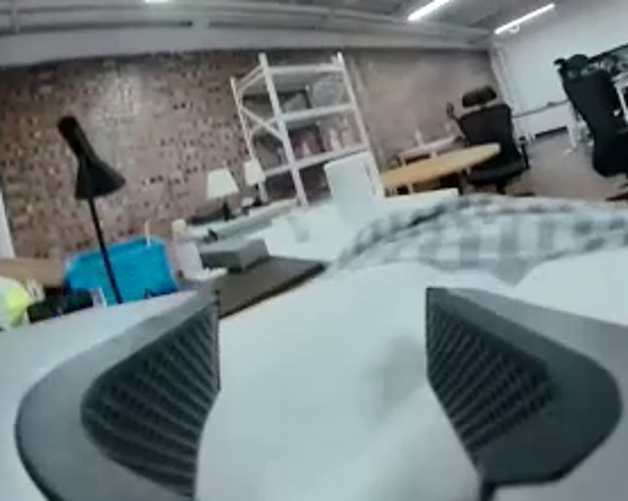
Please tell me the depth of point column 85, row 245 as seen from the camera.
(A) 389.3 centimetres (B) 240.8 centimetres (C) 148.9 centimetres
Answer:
B
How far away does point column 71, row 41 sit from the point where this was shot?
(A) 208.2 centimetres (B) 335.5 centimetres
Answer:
A
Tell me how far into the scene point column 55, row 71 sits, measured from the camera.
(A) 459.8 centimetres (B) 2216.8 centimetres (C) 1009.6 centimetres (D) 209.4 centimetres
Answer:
D
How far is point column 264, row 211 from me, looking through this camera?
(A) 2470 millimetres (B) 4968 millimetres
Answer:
A
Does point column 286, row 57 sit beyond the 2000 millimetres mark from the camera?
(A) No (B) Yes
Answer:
B
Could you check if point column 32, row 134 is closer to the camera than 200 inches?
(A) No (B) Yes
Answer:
B
